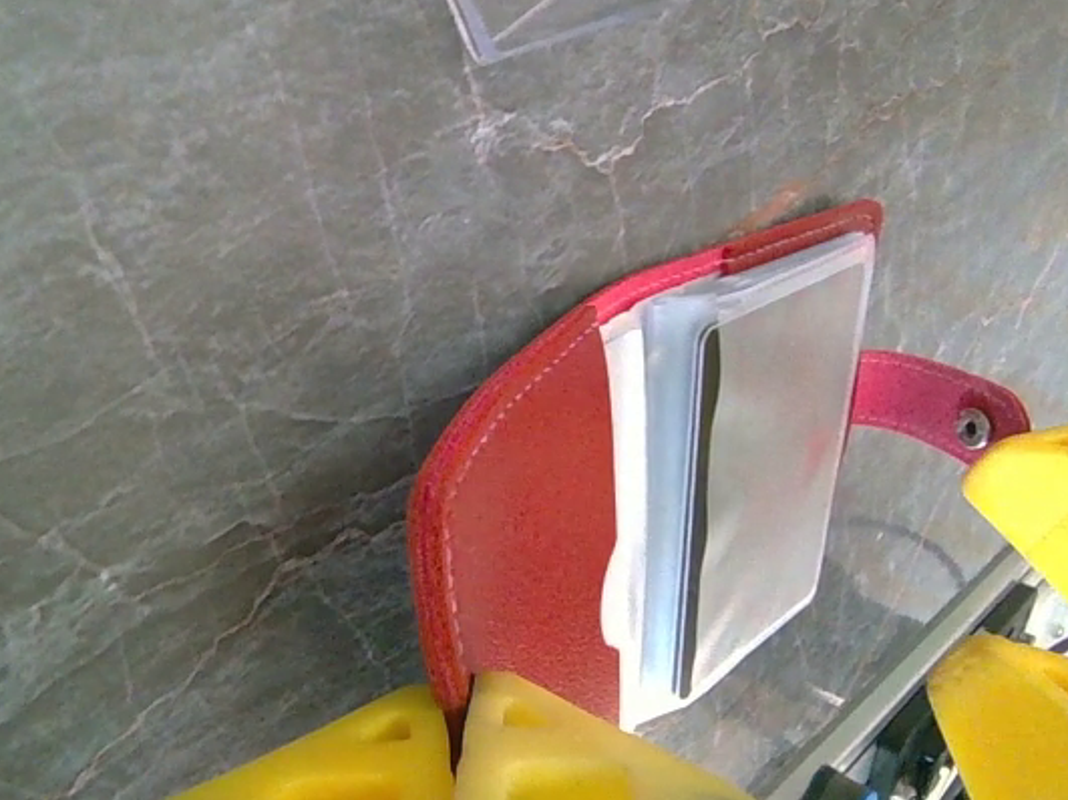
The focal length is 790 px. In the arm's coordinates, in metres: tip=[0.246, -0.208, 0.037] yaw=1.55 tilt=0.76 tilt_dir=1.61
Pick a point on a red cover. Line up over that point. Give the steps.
Red cover: pixel (513, 491)
Going straight down, the gripper lands at: (338, 621)
Gap right in the picture ≈ 0.025 m
Gap up in the picture ≈ 0.016 m
Picture right, in the arm's axes = (cos(yaw), sin(yaw)) = (cos(1.55), sin(1.55)) = (0.021, 1.000)
Picture up, in the arm's axes = (-sin(yaw), cos(yaw)) = (-1.000, 0.021)
Move = gap right · picture right + gap up · picture up = 0.025 · (0.021, 1.000) + 0.016 · (-1.000, 0.021) = (-0.015, 0.025) m
Goal = tip + move = (0.246, -0.208) + (-0.015, 0.025) = (0.231, -0.183) m
Distance to move = √((-0.015)² + 0.025²) = 0.029 m
Lined up before the move (within 0.02 m)? 0.029 ≥ 0.02, so no
